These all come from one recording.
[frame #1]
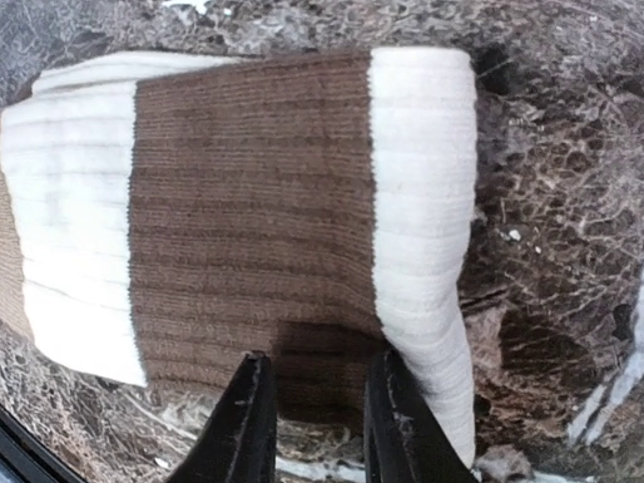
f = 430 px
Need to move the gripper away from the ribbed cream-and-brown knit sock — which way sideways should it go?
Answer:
right
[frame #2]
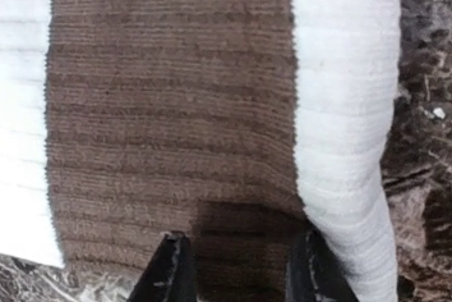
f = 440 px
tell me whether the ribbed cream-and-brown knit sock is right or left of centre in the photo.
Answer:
left
